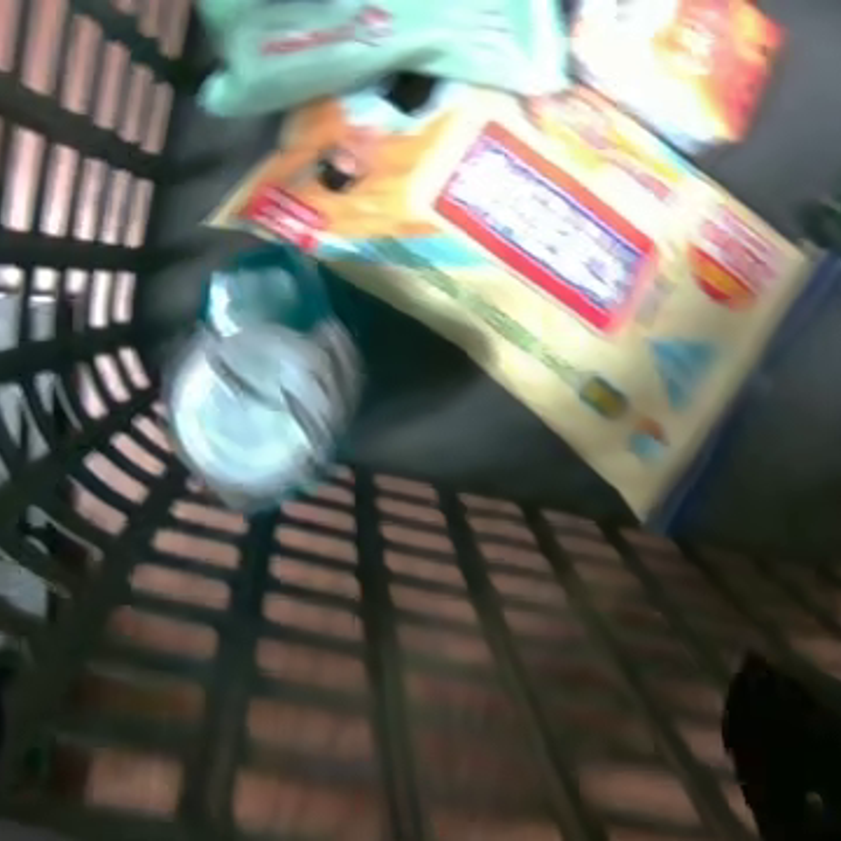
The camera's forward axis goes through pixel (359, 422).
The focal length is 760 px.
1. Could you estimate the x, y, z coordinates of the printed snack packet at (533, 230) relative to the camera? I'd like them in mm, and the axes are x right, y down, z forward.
63, -71, 280
